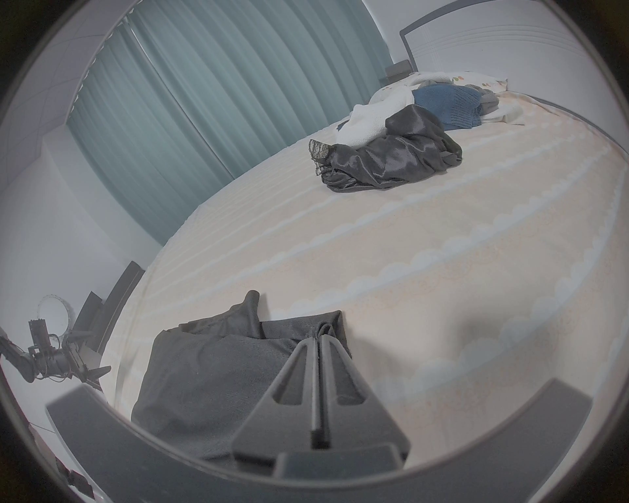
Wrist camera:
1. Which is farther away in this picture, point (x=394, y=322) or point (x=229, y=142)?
Point (x=229, y=142)
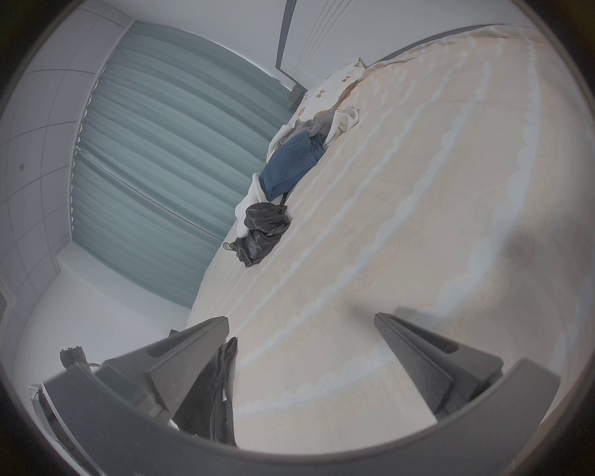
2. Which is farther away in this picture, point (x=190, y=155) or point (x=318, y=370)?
Point (x=190, y=155)
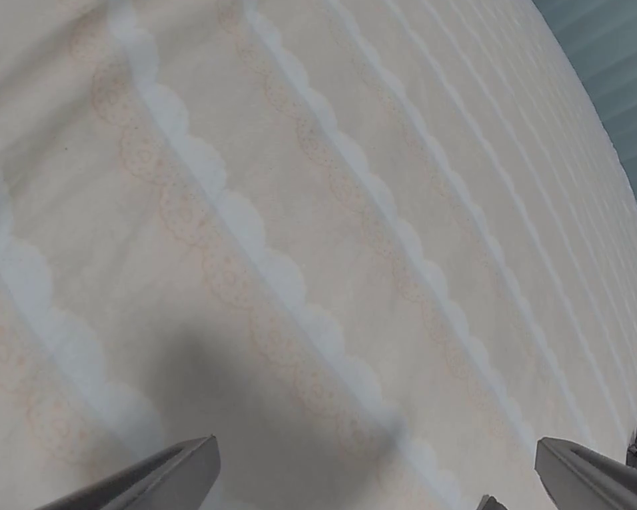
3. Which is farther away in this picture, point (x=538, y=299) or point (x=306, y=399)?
Point (x=538, y=299)
